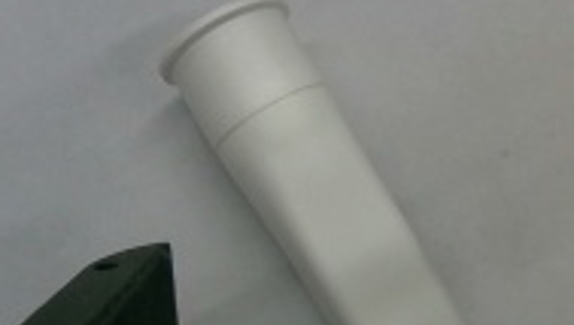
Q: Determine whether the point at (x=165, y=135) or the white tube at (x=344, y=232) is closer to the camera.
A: white tube at (x=344, y=232)
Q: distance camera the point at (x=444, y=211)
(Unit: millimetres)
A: 135
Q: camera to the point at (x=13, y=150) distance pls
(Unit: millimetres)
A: 132
